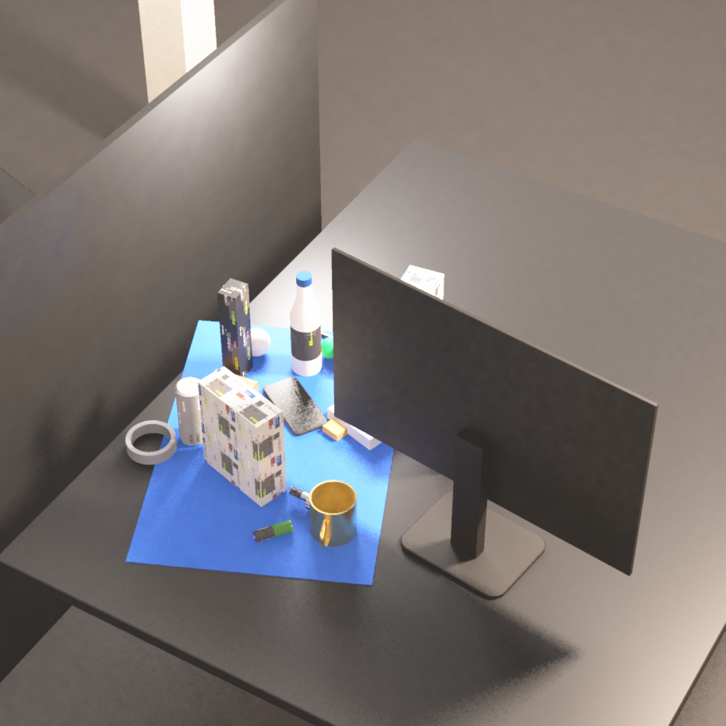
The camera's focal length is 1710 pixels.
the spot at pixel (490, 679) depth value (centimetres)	282
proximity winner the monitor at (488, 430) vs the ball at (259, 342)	monitor
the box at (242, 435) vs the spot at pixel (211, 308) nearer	box at (242, 435)
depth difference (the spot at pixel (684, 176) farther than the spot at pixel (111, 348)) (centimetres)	147
